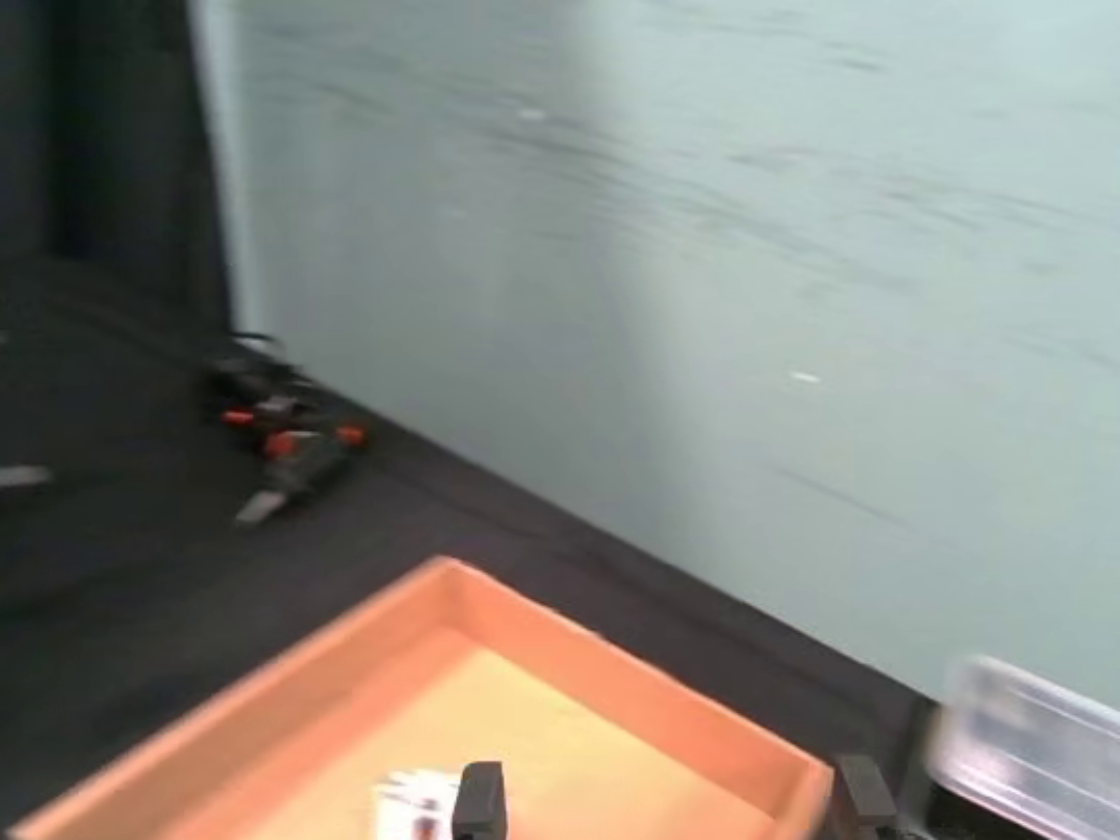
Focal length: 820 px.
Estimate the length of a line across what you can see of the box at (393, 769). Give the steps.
Actual span ≈ 25.9 cm
Edge pixels: (65, 795), (779, 739)
Span in the image = √((779 - 65)² + (795 - 739)²) = 716 px
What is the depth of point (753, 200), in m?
0.662
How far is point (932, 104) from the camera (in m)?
0.568
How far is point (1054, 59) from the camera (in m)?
0.520
